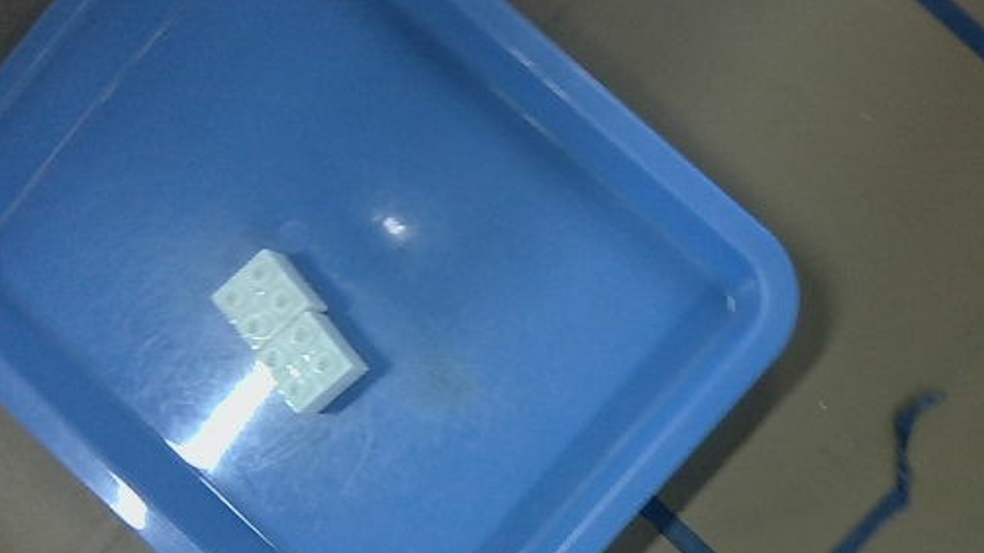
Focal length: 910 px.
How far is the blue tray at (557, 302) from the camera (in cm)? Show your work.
Actual span ≈ 32.8 cm
Opposite edges: (42, 21), (616, 532)
Span in the image = √((616 − 42)² + (532 − 21)²) = 769 px
Depth = focal length × actual span ÷ span in the image = 910 × 32.8 ÷ 769 = 38.8 cm
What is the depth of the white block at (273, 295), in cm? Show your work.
Actual span ≈ 3.5 cm
Opposite edges: (236, 326), (298, 275)
Span in the image = √((298 − 236)² + (326 − 275)²) = 80 px
Depth = focal length × actual span ÷ span in the image = 910 × 3.5 ÷ 80 = 39.8 cm
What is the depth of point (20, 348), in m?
0.406
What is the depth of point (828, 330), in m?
0.384
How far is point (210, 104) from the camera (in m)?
0.412
